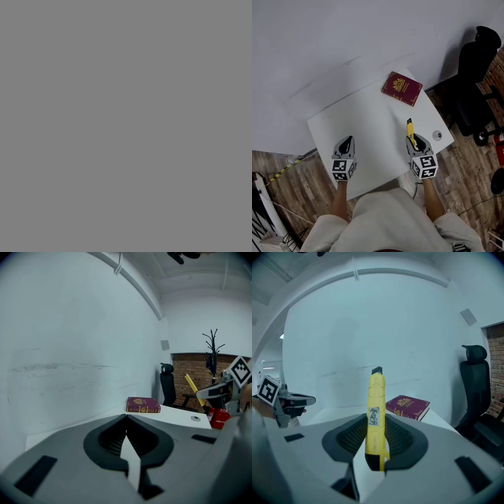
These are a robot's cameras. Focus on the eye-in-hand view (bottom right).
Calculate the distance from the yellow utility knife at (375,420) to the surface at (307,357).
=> 801mm.
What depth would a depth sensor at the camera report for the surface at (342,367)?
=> 528mm.
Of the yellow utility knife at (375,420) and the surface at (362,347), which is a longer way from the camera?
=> The surface at (362,347).
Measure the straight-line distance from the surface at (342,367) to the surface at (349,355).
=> 111mm.
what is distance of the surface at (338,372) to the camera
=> 531mm.
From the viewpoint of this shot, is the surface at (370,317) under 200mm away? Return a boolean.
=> False
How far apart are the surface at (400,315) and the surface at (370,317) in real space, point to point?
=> 241mm.
